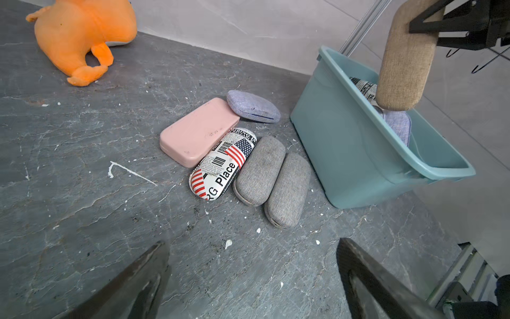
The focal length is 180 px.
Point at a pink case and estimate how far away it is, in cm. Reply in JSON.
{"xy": [188, 138], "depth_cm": 28.9}
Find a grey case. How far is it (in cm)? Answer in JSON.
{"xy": [252, 186], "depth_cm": 28.0}
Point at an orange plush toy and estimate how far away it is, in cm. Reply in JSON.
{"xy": [78, 27], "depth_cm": 30.2}
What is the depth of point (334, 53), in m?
0.428
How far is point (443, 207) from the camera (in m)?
0.544
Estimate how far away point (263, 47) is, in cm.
64.8
